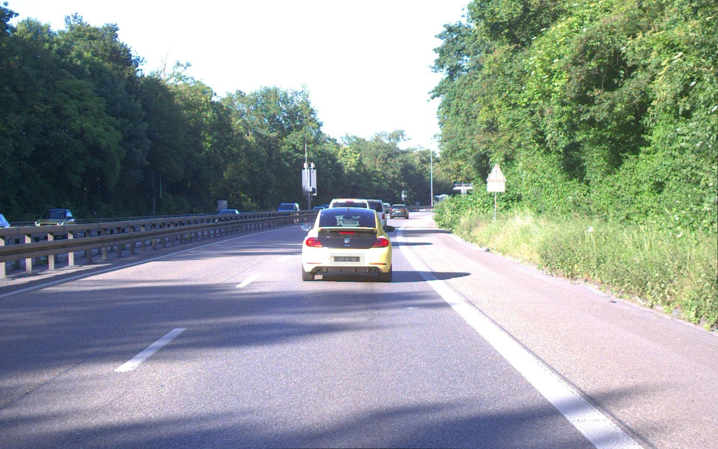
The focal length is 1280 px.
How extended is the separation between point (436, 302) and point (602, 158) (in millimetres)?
26623

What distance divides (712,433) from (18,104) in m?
62.8

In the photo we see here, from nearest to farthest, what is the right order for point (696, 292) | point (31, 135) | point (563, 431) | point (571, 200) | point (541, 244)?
point (563, 431)
point (696, 292)
point (541, 244)
point (571, 200)
point (31, 135)

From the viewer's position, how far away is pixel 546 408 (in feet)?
31.6

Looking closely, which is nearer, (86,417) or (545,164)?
(86,417)

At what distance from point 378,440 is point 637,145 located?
35.4m

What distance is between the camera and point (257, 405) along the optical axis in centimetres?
974

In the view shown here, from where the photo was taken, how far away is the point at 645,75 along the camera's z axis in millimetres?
34177

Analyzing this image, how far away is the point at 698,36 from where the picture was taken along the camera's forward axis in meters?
27.5

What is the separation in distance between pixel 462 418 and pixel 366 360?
3.56 m

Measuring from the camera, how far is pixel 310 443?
815 cm

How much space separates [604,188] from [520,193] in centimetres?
1961

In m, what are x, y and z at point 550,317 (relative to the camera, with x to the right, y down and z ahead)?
(2.67, 1.33, 17.69)

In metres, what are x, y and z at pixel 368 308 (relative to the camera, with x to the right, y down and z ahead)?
(0.17, 1.28, 18.82)

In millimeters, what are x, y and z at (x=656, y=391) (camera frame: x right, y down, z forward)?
(2461, 1403, 10532)

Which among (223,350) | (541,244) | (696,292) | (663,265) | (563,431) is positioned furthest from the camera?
(541,244)

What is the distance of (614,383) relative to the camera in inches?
434

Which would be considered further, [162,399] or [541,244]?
[541,244]

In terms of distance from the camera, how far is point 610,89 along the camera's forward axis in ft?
120

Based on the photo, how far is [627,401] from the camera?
33.3 ft

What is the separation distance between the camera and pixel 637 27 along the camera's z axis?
1300 inches

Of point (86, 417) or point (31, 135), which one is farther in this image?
point (31, 135)

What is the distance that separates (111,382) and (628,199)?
30458 millimetres
